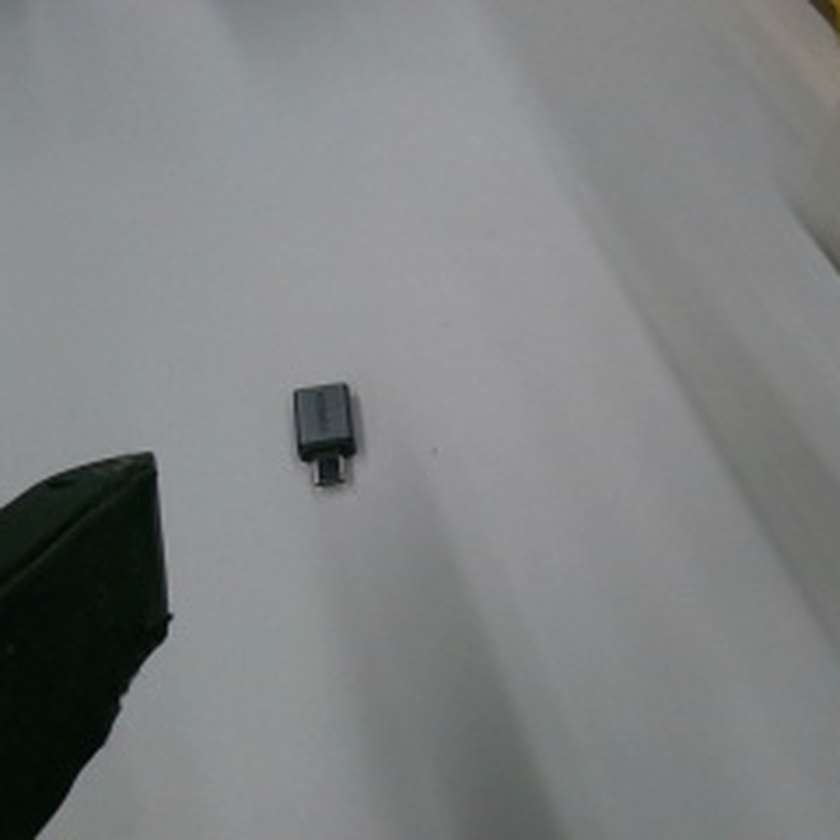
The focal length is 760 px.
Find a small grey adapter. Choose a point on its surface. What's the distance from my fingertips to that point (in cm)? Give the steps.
Where the fingertips would meet: pixel (517, 464), depth: about 11.2 cm
Small grey adapter: pixel (320, 425), depth: about 19.3 cm
Forward = object depth - fingertip depth = 19.3 - 11.2 = 8.1 cm
Right of the fingertips: about -4.3 cm
Down from the fingertips: about -0.5 cm
Straight-line distance = sqrt(forward^2 + right^2 + down^2) = sqrt(8.1^2 + (-4.3)^2 + (-0.5)^2) = 9.2 cm
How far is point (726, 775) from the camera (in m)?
0.163
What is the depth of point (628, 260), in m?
0.224
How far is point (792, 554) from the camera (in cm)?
18.4
